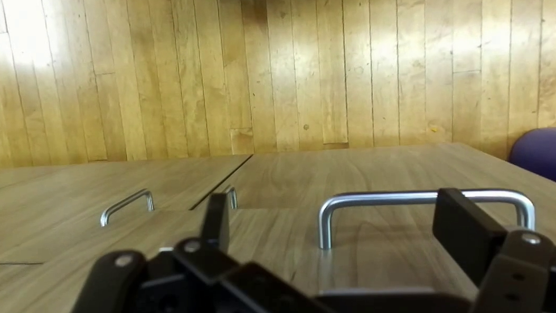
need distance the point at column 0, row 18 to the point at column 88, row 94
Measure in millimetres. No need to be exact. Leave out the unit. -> 309
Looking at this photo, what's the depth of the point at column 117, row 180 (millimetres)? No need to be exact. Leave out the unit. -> 714
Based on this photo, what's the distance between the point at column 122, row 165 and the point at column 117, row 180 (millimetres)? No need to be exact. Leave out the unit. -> 190
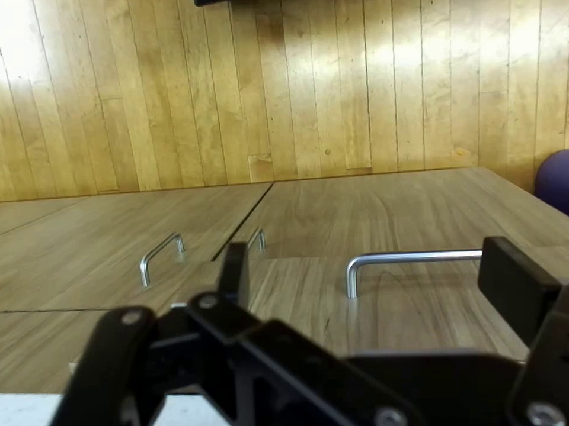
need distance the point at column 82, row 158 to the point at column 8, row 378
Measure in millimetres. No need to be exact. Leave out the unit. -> 875
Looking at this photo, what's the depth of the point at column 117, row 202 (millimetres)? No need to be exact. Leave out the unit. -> 958
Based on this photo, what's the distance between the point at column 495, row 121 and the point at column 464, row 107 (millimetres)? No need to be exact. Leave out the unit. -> 74
